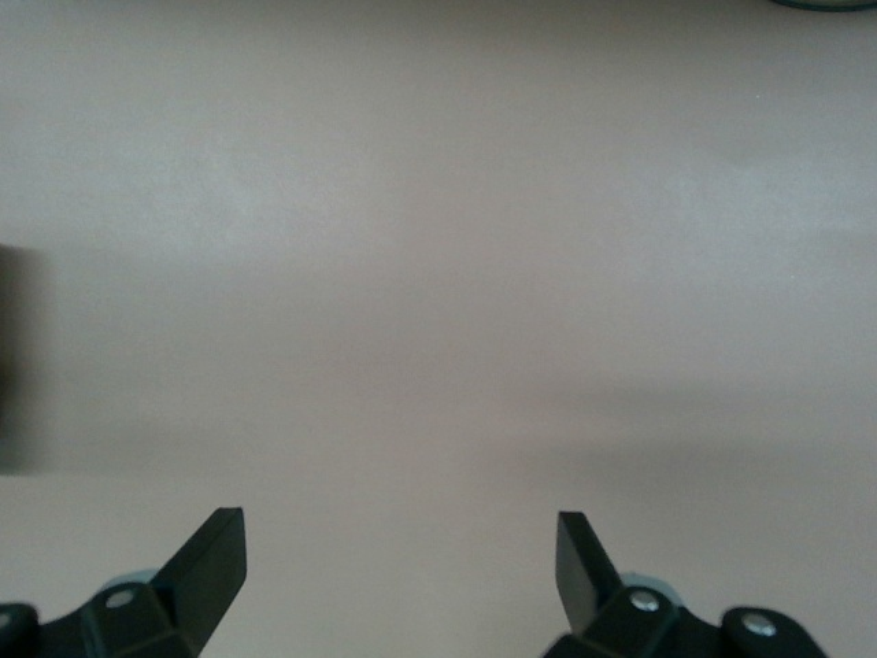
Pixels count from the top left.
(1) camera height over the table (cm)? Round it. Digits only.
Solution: 56
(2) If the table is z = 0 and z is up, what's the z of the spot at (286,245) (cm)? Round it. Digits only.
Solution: 0
